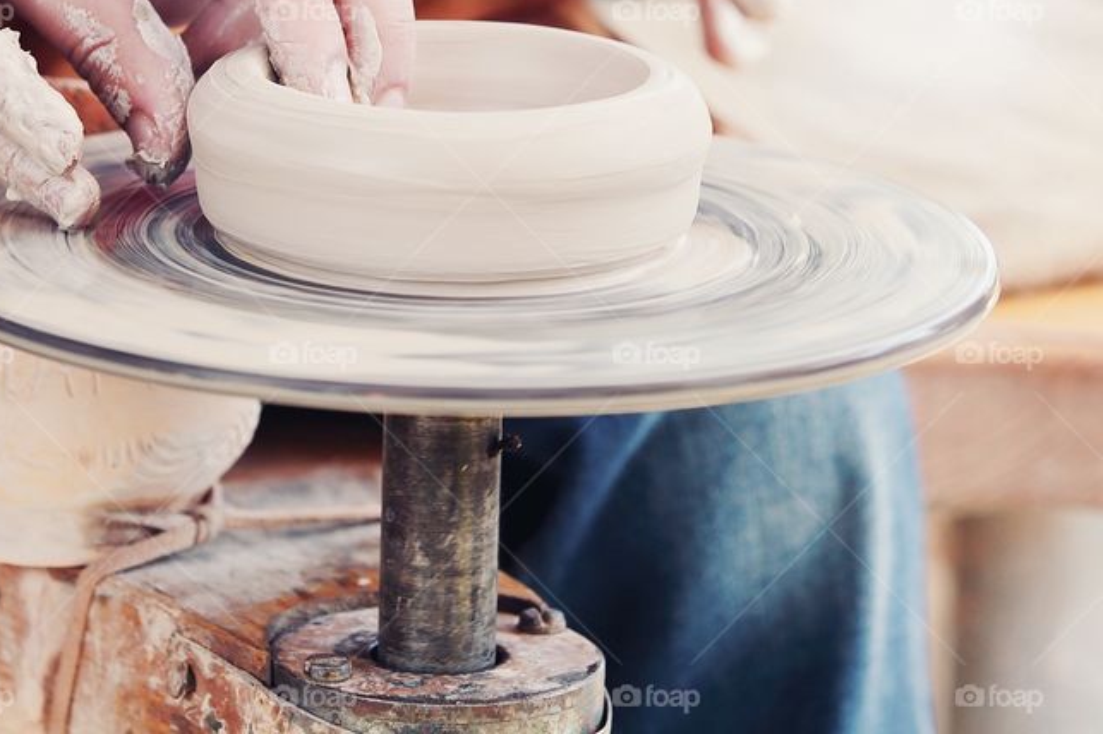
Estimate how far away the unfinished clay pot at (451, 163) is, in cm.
95.0
